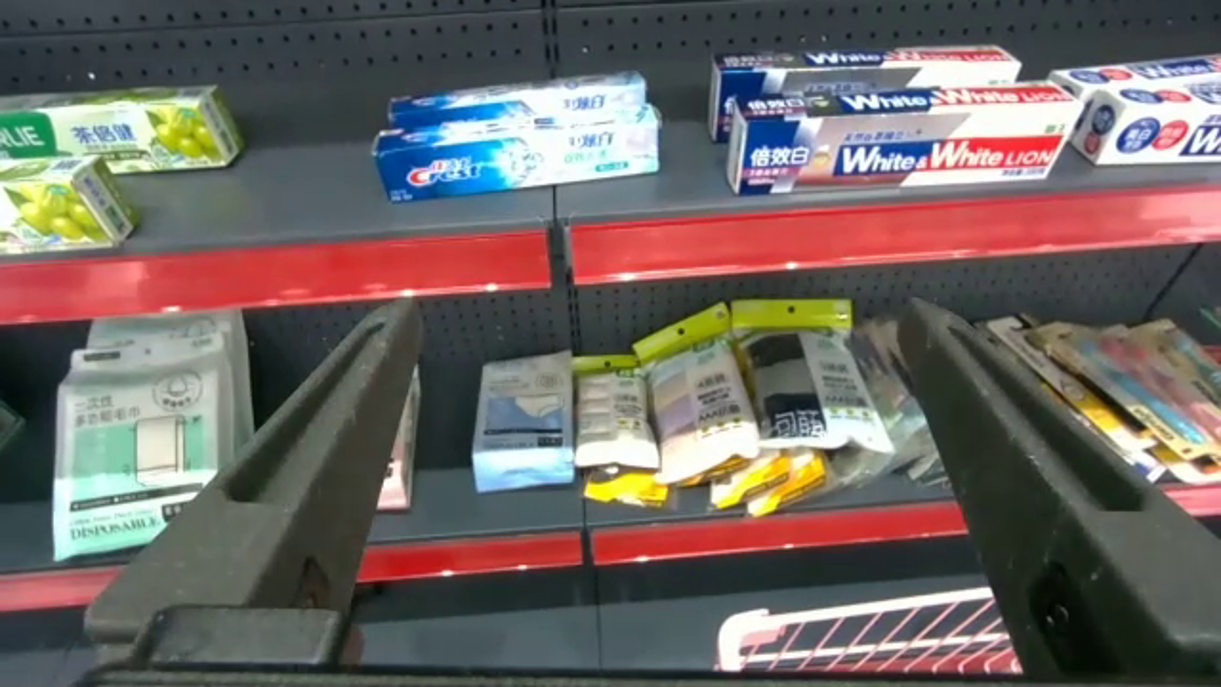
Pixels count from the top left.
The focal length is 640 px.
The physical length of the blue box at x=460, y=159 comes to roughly 7.6 in.
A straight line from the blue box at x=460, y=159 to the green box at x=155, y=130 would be 9.5 in long.
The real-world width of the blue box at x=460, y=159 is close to 1.8 in.
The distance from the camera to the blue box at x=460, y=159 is 17.2 in.
